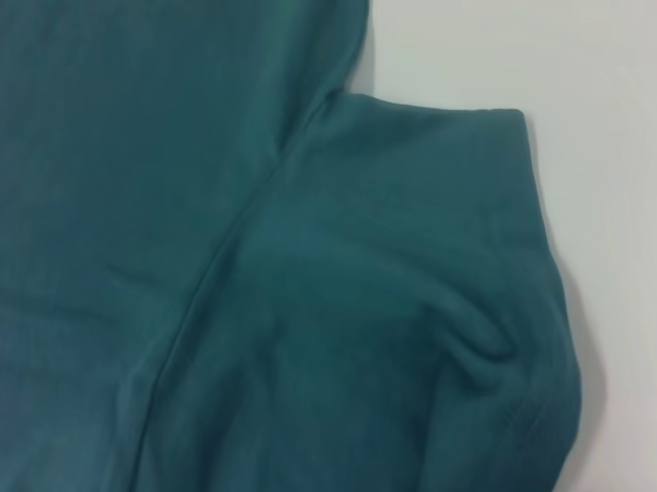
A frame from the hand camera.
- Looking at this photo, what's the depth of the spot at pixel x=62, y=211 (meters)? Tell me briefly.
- 0.242 m.
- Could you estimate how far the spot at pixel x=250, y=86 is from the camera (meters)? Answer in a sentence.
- The camera is 0.266 m from the spot at pixel x=250, y=86.
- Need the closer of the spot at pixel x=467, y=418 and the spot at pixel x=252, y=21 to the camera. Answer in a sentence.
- I'd say the spot at pixel x=467, y=418.
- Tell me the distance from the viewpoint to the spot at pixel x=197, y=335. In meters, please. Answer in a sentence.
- The depth is 0.220 m.
